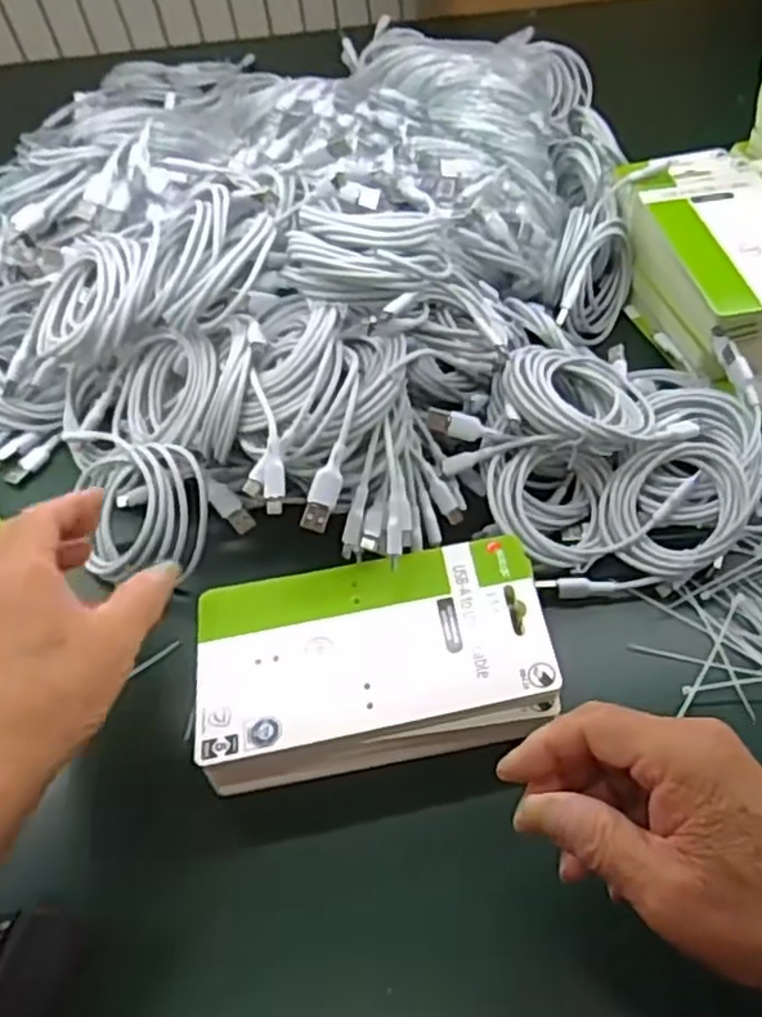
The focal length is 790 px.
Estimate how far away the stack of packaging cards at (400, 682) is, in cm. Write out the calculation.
Opposite edges: (195, 699), (549, 631)
Physical size ~ 19.2 cm
Apparent size = sqrt((549 - 195)**2 + (699 - 631)**2) = 360 px
Distance from the camera = focal length * physical size / apparent size = 790 * 19.2 / 360 = 42.1 cm
